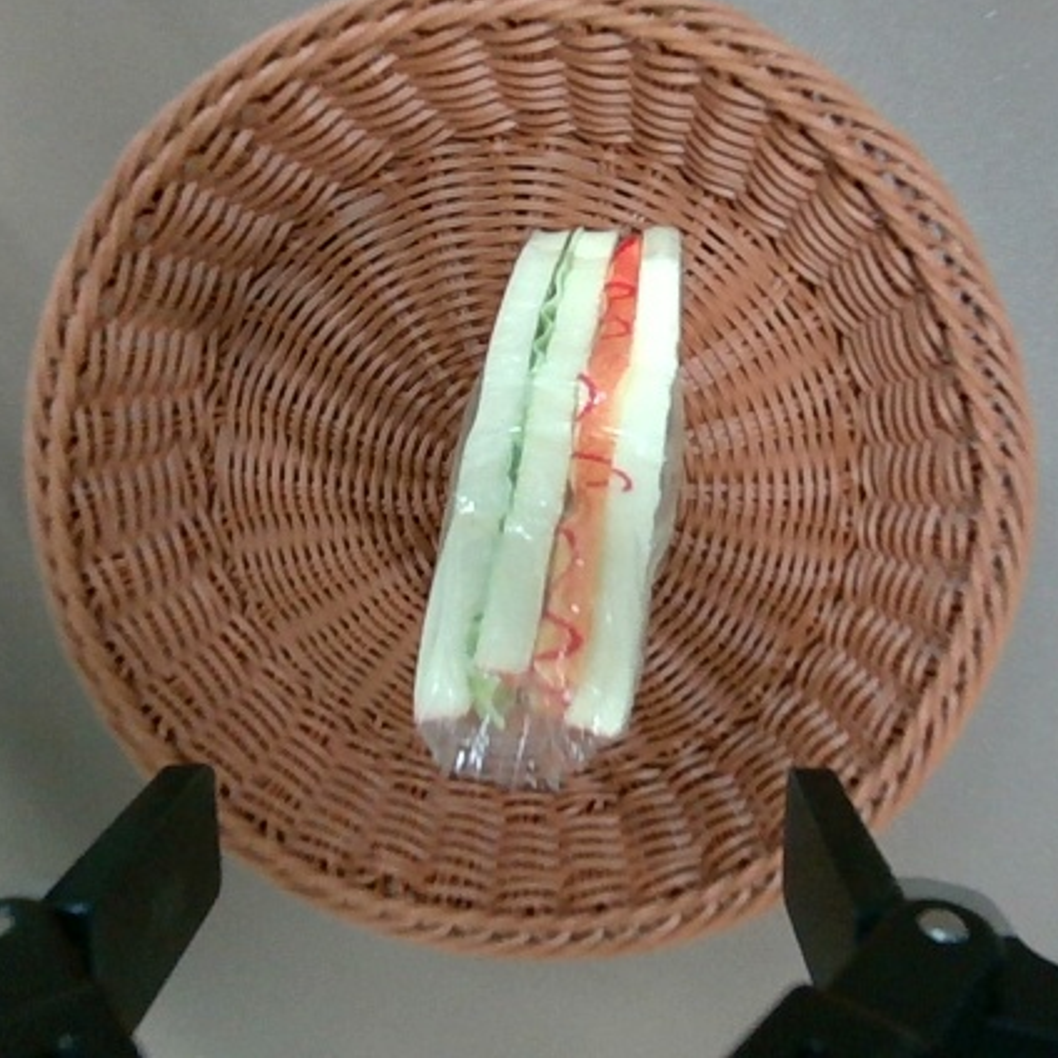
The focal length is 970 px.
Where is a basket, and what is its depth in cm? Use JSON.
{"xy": [260, 348], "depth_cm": 31.9}
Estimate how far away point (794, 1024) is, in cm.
8.2
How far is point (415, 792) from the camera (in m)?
0.336
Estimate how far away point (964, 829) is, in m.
0.345
